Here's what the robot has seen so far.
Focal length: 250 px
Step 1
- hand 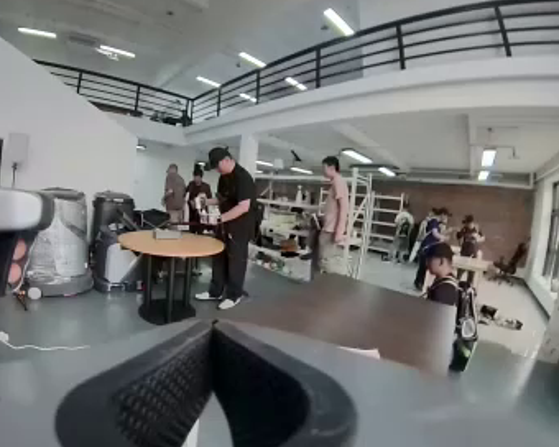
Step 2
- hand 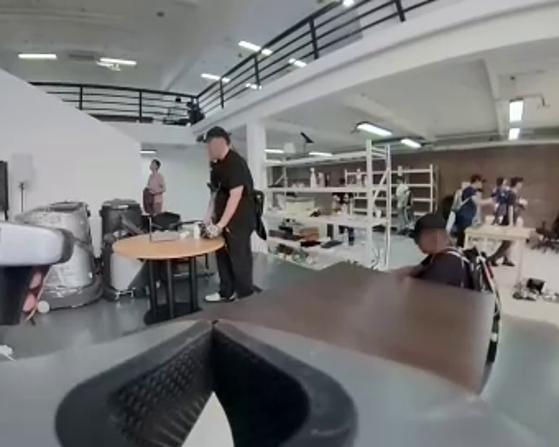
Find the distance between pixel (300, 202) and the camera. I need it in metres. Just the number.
3.91
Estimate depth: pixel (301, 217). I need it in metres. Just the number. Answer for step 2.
3.66
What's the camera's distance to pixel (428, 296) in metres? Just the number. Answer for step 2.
1.01
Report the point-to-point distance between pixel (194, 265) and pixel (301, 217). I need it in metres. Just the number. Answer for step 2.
1.85
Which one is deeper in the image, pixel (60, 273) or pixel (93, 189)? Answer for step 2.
pixel (93, 189)
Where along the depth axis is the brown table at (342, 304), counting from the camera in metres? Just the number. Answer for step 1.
1.25
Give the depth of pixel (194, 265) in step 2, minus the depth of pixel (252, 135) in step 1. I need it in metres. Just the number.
-2.01
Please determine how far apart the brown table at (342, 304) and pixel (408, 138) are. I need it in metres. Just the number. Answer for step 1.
4.28
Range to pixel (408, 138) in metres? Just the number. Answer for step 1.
4.43
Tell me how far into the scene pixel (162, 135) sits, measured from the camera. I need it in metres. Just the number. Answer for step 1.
4.71
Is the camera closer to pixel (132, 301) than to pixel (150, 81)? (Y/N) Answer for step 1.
Y
